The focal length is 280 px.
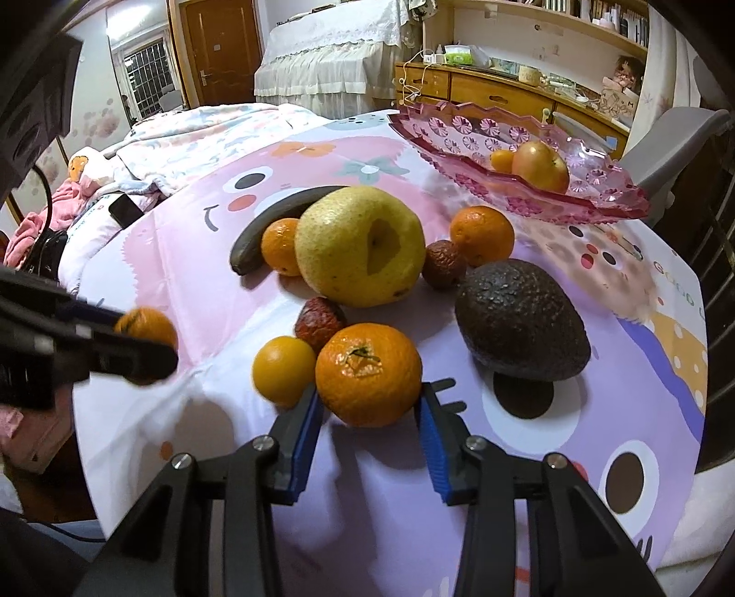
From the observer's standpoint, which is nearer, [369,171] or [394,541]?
[394,541]

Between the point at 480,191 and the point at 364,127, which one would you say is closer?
the point at 480,191

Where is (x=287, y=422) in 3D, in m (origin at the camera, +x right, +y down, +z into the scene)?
(-0.028, 0.037, 0.090)

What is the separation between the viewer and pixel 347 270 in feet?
0.43

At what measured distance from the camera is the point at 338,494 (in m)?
0.11

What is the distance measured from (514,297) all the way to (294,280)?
0.464 ft

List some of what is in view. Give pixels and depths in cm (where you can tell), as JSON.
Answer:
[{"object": "pink tray", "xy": [611, 202]}, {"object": "apple", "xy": [540, 166], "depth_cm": 20.4}]

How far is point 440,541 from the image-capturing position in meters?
0.09

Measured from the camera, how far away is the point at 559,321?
10.5 centimetres

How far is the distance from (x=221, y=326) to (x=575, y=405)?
9.02 inches

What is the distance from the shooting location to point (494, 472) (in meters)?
0.06

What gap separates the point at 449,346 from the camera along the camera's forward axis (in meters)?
0.15

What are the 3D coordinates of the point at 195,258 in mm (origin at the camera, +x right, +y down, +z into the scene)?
(-158, -53, 218)

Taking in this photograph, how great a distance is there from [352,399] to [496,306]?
0.07 m

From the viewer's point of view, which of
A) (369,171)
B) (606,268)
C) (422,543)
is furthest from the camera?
(369,171)

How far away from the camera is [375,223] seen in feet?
0.42

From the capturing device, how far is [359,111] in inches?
49.78

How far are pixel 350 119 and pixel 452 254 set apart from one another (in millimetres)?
436
